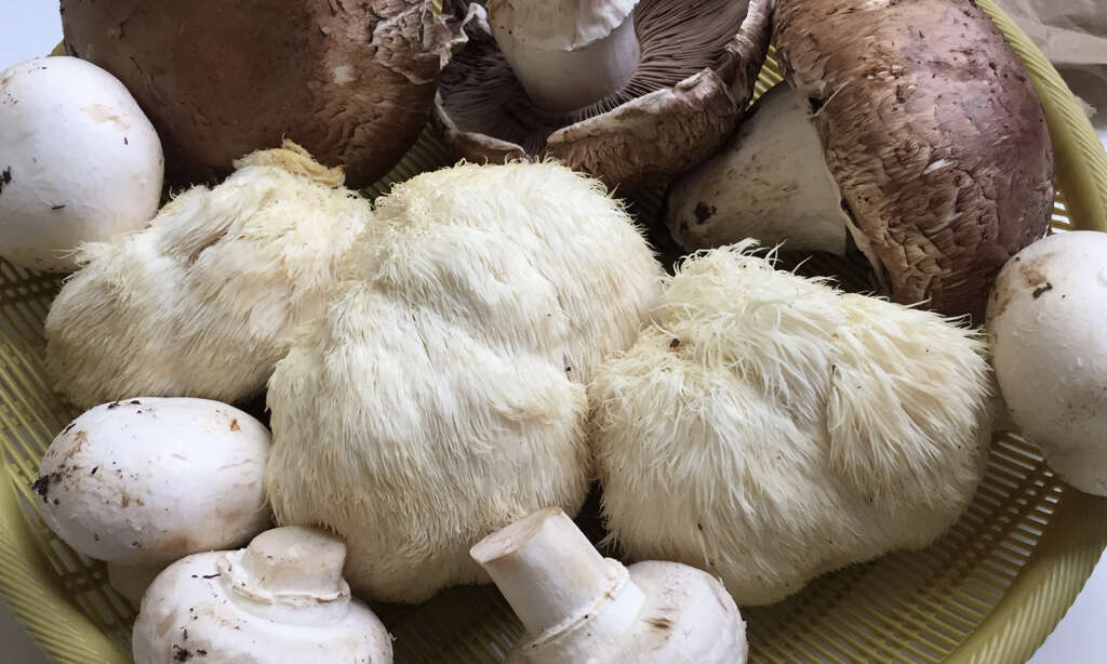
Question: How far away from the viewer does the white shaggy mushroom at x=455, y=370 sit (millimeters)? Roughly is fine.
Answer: It's about 259 mm away.

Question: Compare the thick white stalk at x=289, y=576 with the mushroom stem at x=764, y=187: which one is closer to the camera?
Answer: Going with the thick white stalk.

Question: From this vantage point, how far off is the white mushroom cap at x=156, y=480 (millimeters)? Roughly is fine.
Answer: The camera is 259 mm from the white mushroom cap at x=156, y=480.

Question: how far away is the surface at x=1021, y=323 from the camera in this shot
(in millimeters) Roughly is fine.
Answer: Depth: 262 mm.

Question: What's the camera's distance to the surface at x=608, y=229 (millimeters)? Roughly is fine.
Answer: Depth: 280 mm.

